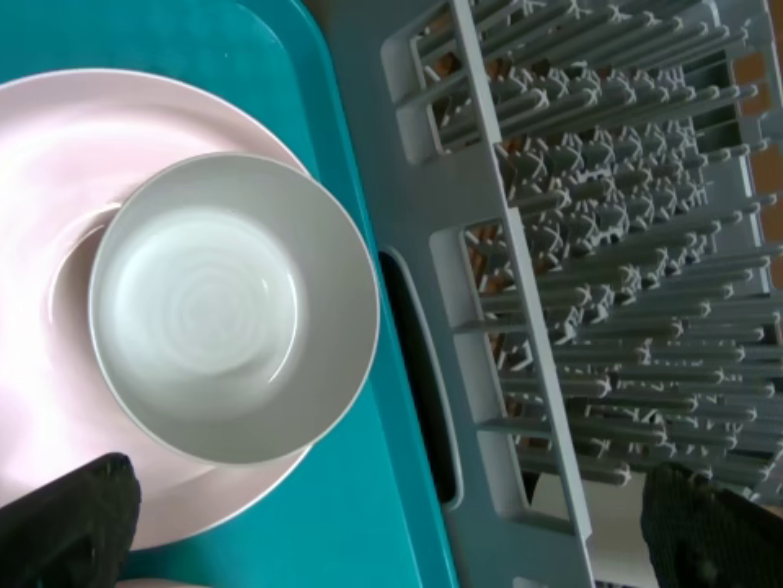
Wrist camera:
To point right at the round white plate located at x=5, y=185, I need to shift fourteen centimetres left and two centimetres up.
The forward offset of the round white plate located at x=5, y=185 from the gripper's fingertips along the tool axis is twelve centimetres.
